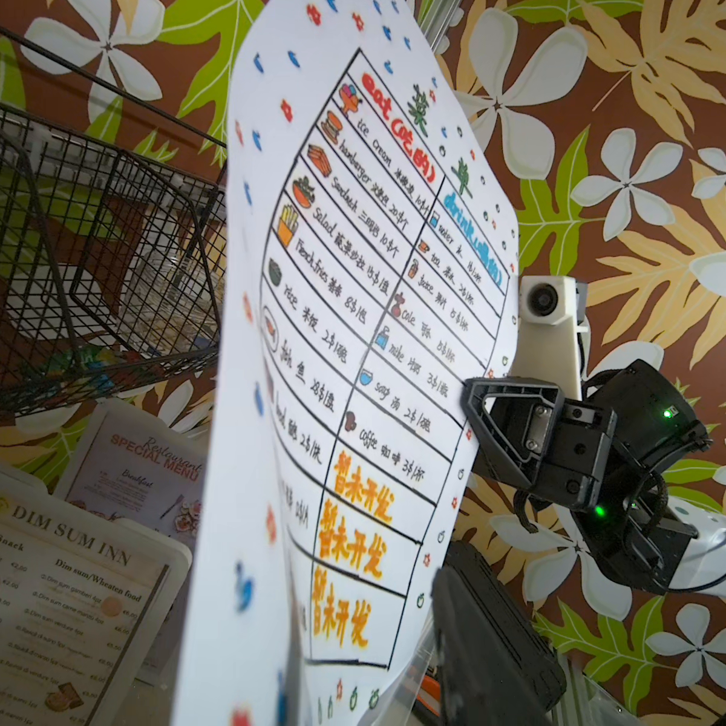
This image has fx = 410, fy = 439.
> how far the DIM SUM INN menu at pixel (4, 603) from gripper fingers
About 0.314 meters.
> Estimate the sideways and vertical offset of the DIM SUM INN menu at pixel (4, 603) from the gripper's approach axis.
Left by 0.241 meters, down by 0.168 meters.
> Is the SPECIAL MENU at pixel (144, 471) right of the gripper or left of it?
Left.
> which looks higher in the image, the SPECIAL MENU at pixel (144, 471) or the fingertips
The SPECIAL MENU at pixel (144, 471).
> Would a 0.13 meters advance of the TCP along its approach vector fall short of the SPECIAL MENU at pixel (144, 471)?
Yes.
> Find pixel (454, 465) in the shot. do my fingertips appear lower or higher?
Lower.
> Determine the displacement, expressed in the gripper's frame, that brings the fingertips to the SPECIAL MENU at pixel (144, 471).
Left by 0.207 meters, down by 0.167 meters, forward by 0.227 meters.
